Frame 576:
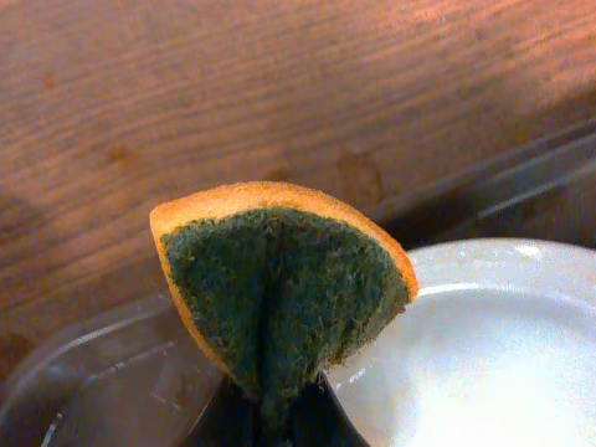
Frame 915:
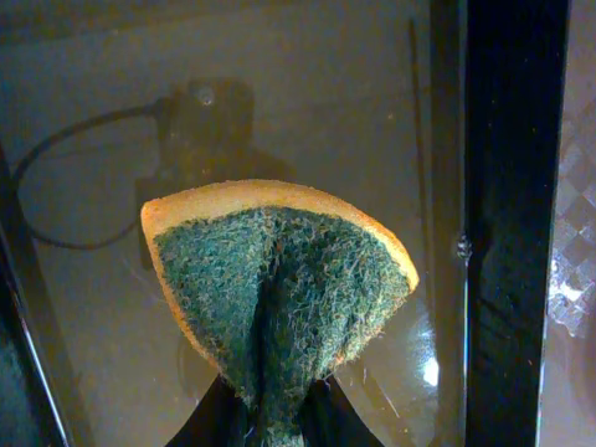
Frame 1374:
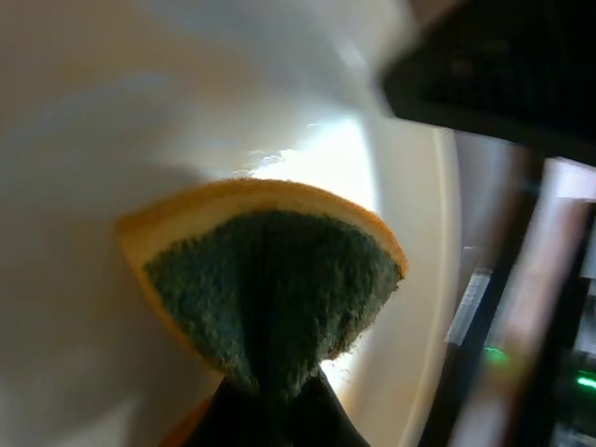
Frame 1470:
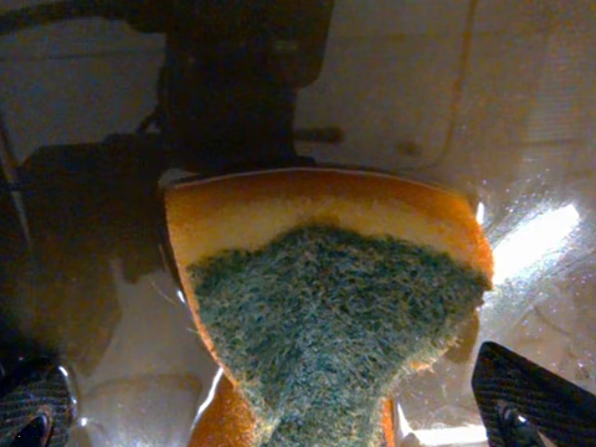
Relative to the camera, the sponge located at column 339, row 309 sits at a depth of 7.4 centimetres.
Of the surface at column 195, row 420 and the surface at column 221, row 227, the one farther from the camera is the surface at column 195, row 420.
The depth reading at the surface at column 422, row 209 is 8.0 centimetres.
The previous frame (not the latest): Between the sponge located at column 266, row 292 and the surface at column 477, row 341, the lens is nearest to the sponge located at column 266, row 292.
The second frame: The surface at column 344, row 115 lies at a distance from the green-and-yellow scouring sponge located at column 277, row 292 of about 9.3 centimetres.
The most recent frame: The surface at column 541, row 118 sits 8.1 centimetres from the camera.
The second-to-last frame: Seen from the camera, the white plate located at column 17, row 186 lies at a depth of 7.0 centimetres.
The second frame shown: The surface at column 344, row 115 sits 14.7 centimetres from the camera.
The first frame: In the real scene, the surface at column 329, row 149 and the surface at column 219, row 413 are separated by 9.8 centimetres, point to point.
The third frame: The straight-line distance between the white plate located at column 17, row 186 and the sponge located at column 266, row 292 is 4.9 centimetres.
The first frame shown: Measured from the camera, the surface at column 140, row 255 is 12.9 centimetres away.
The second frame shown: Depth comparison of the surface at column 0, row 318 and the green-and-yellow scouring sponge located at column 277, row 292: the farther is the surface at column 0, row 318.
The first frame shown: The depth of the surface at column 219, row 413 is 6.3 centimetres.
